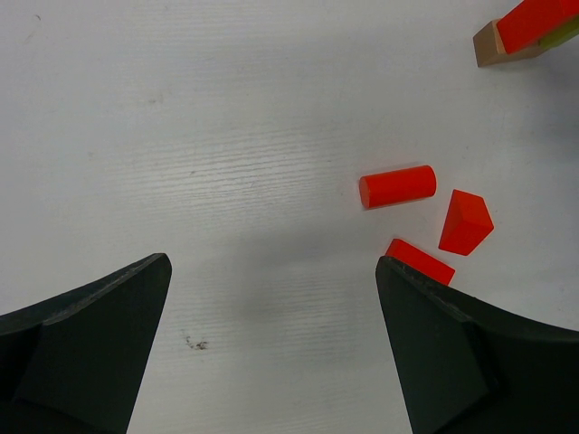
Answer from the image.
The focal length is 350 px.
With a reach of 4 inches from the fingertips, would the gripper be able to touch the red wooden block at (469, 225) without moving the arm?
no
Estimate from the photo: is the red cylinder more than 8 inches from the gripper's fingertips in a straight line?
no
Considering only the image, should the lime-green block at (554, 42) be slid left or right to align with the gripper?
left
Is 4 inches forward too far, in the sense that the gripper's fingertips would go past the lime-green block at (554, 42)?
no
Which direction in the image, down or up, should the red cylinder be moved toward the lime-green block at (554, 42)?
up
